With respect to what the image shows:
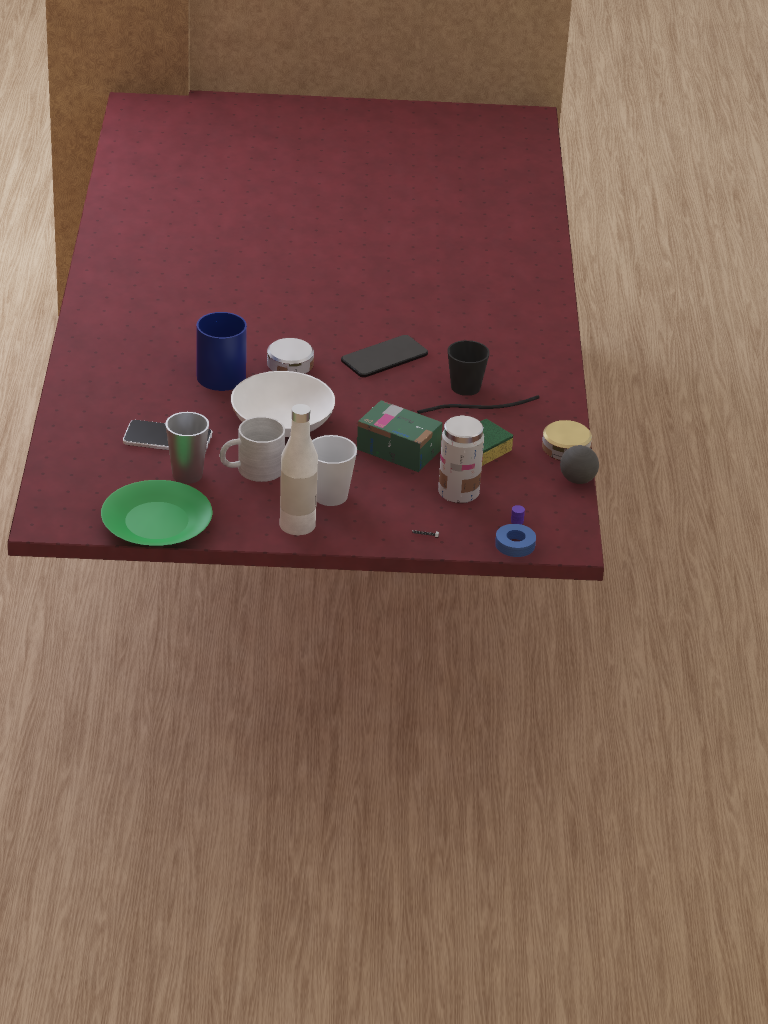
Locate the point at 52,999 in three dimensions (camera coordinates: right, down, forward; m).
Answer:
(-0.543, 0.798, 3.947)

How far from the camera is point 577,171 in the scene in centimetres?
633.4

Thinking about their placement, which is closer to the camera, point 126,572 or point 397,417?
point 397,417

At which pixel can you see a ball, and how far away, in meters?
[579, 464], 4.096 meters

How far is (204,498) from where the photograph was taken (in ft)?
13.20

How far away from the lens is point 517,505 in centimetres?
403.8

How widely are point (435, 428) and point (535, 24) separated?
1.39m

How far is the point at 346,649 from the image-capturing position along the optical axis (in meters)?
4.71

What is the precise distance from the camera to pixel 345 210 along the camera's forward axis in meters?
4.87

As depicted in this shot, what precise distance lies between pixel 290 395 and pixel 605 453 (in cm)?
118.9

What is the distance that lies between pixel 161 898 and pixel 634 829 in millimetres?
859

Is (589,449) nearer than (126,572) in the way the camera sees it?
Yes

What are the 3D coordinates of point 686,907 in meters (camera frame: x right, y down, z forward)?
(0.525, 0.686, 4.182)

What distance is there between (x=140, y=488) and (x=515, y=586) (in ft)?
3.61

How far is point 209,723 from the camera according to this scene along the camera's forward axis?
14.802 ft

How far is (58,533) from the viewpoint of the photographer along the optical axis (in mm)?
3961

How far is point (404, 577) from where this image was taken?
16.069 feet

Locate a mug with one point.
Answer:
[258, 449]

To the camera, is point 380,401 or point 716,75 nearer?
point 380,401
